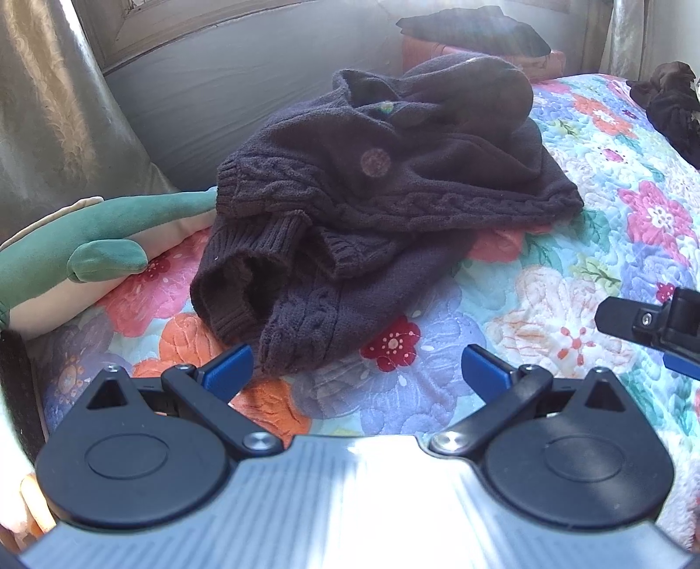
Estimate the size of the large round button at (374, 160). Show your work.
Physical size ≈ 2.8 cm
Opposite edges: (369, 149), (381, 177)
Size in the image = √((381 − 369)² + (177 − 149)²) = 30 px
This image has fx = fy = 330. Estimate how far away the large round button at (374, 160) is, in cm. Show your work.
Depth = focal length × physical size ÷ size in the image = 330 × 2.8 ÷ 30 = 30.8 cm
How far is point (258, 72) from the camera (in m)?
0.61
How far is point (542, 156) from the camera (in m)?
0.34
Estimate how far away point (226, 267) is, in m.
0.25
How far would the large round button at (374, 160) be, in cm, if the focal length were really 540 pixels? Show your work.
Depth = focal length × physical size ÷ size in the image = 540 × 2.8 ÷ 30 = 50.4 cm
